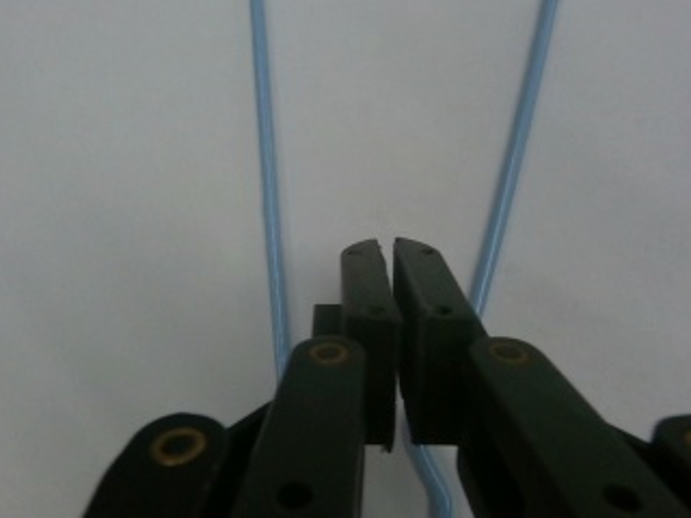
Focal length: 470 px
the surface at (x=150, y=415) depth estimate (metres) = 0.14
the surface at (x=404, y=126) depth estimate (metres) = 0.15
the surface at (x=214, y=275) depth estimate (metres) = 0.15
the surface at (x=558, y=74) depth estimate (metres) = 0.15
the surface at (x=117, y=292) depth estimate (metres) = 0.15
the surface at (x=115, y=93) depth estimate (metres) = 0.17
